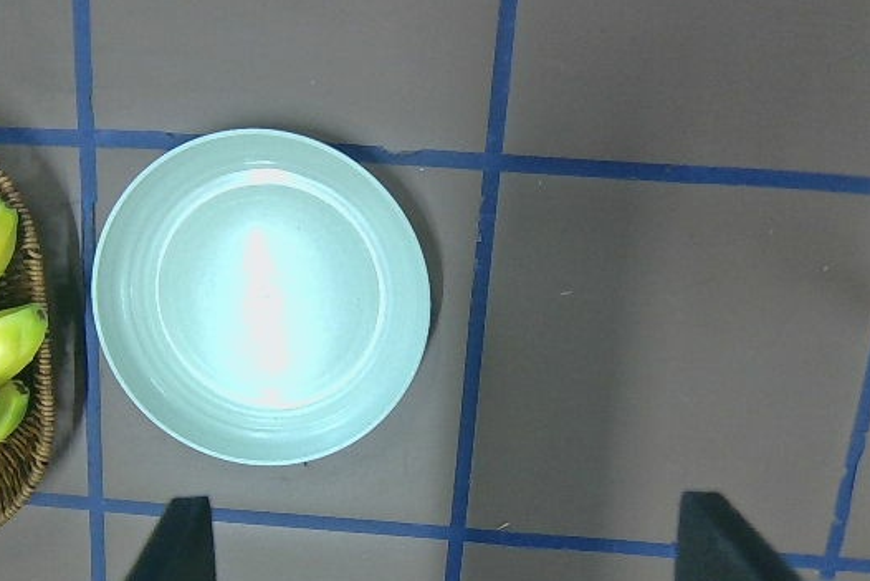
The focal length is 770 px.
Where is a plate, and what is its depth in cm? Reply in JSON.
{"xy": [263, 287], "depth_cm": 46.0}
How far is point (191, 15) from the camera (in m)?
0.433
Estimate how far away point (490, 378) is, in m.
0.474
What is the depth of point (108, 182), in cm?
45.7
